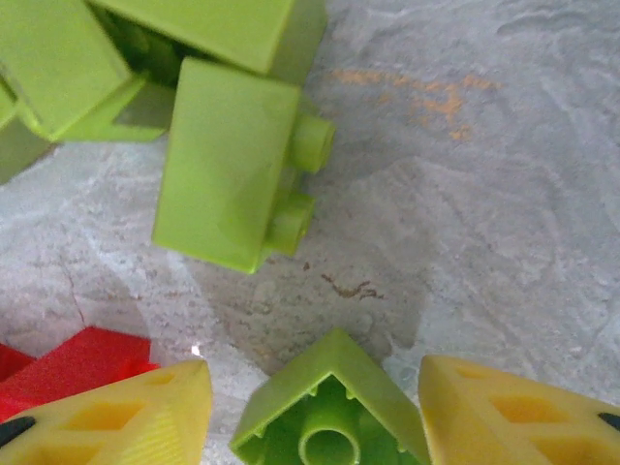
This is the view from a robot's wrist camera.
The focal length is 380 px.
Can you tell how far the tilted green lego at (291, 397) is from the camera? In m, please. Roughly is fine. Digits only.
0.08
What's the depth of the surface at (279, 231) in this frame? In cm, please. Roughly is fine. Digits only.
7
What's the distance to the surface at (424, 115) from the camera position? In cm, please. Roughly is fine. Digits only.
9
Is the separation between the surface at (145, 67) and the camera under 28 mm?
No.
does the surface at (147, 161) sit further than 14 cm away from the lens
No.
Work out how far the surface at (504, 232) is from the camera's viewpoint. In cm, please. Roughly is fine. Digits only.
9
